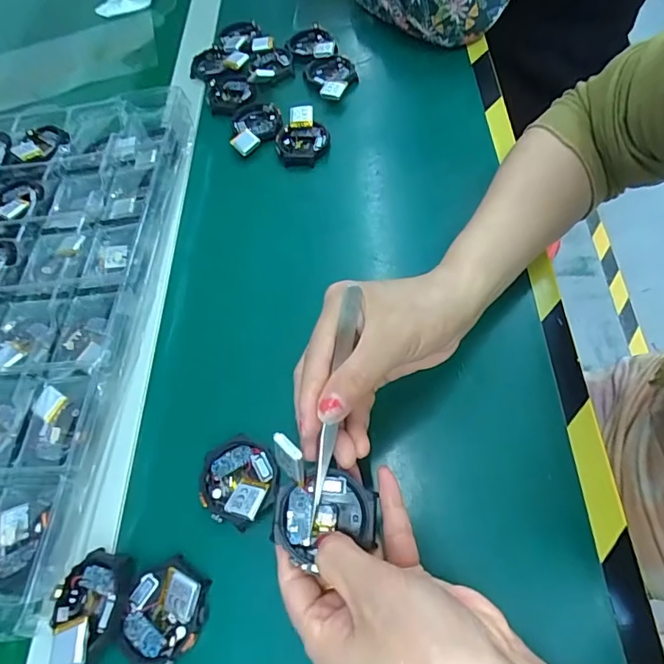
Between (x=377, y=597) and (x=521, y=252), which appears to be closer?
(x=377, y=597)

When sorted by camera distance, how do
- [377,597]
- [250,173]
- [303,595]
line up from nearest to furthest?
[377,597] → [303,595] → [250,173]

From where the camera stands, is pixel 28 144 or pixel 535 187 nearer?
pixel 535 187

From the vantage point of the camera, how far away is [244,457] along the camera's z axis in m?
0.30

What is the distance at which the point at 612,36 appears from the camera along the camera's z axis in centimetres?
64.2

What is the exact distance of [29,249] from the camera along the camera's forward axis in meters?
0.42

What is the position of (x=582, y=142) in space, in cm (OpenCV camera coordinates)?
(17.2, -13.0, 32.1)

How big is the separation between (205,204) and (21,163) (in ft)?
0.60

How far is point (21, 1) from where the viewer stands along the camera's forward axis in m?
1.07

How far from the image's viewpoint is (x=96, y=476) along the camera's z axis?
0.31 meters

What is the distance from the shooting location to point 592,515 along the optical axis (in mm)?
269

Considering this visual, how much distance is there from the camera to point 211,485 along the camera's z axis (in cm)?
29.5

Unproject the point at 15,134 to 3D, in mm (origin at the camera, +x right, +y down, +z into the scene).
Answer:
(-317, -198, 468)

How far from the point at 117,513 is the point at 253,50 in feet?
1.54

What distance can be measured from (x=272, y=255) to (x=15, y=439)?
24.4 cm

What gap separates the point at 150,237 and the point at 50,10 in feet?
3.60

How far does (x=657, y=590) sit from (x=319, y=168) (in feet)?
1.42

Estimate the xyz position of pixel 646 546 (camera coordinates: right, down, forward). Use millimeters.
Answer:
(242, 165, 359)

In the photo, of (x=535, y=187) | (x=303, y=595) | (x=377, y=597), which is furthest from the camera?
(x=535, y=187)

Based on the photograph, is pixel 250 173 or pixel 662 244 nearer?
pixel 250 173

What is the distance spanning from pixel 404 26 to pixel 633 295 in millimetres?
949

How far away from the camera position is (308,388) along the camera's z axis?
0.776ft

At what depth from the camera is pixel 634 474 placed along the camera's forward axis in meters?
0.38
